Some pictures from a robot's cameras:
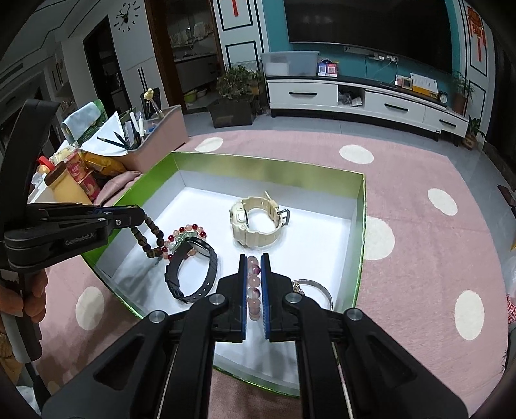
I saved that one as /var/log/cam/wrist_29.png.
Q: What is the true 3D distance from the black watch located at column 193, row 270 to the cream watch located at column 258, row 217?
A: 4.2 in
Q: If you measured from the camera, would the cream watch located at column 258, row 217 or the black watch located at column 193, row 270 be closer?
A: the black watch
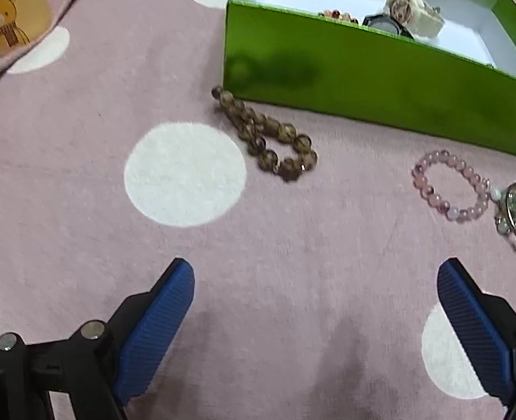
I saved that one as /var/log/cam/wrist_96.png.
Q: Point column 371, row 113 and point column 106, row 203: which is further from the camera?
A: point column 371, row 113
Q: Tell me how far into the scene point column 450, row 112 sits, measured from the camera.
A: 7.8 in
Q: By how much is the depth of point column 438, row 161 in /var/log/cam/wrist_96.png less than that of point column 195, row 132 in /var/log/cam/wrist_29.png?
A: 59.8 in
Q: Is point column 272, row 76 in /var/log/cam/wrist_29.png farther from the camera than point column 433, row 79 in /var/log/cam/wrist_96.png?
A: yes
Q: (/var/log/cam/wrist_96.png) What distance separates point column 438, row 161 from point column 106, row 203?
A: 8.5 in
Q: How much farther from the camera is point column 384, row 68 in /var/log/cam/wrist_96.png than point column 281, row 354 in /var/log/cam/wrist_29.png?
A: 1.4 in
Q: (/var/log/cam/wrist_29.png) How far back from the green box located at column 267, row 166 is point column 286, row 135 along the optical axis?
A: 7.2 in
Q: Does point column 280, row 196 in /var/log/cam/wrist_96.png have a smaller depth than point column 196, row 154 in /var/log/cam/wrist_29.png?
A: yes
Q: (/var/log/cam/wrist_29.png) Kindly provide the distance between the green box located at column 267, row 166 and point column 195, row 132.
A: 68.7 in
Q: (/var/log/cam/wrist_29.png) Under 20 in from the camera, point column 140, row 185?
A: yes
